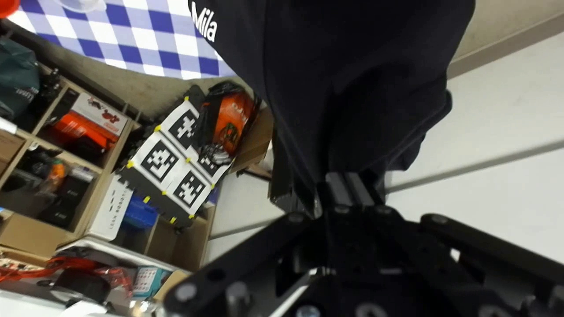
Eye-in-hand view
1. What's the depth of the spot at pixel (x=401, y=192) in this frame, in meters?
1.295 meters
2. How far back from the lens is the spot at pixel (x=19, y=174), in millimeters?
1379 millimeters
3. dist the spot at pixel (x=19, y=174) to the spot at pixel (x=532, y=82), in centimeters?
207.0 centimeters
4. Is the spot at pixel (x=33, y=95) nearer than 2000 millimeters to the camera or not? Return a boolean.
true
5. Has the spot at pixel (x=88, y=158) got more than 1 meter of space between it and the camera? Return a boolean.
true
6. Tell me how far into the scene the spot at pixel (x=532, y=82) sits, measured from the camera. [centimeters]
118.5 centimeters
